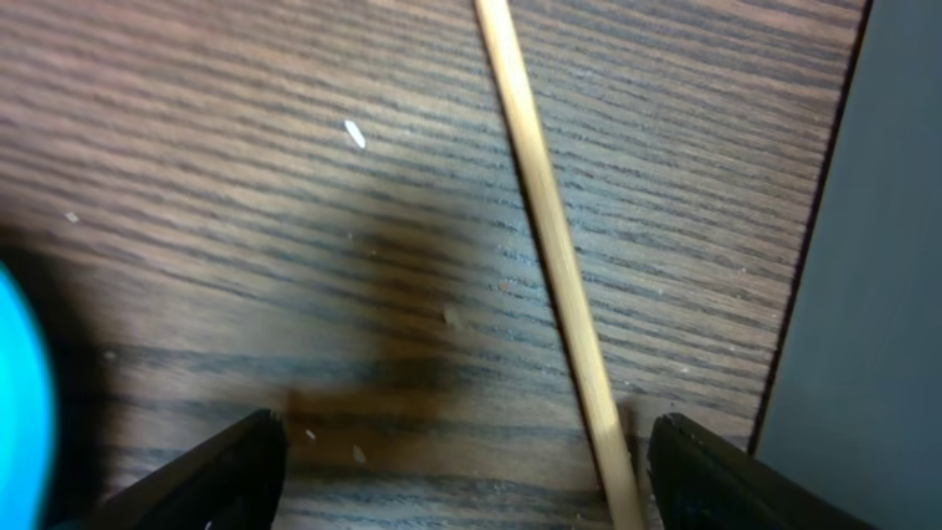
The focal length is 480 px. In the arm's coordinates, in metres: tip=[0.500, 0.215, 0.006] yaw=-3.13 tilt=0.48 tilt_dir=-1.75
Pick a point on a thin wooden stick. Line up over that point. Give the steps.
Thin wooden stick: at (545, 221)
Going straight down, the gripper lands at: (461, 424)
Gap right in the picture ≈ 0.019 m
Gap up in the picture ≈ 0.045 m
Picture right, in the arm's axes = (cos(yaw), sin(yaw)) = (cos(-3.13), sin(-3.13)) = (-1.000, -0.012)
Picture up, in the arm's axes = (-sin(yaw), cos(yaw)) = (0.012, -1.000)
Move = gap right × picture right + gap up × picture up = 0.019 × (-1.000, -0.012) + 0.045 × (0.012, -1.000) = (-0.018, -0.045) m
New position = tip + move = (0.500, 0.215) + (-0.018, -0.045) = (0.482, 0.170) m
Distance to move = √((-0.018)² + (-0.045)²) = 0.048 m
Lined up to begin with (within 0.02 m)? 0.048 ≥ 0.02, so no
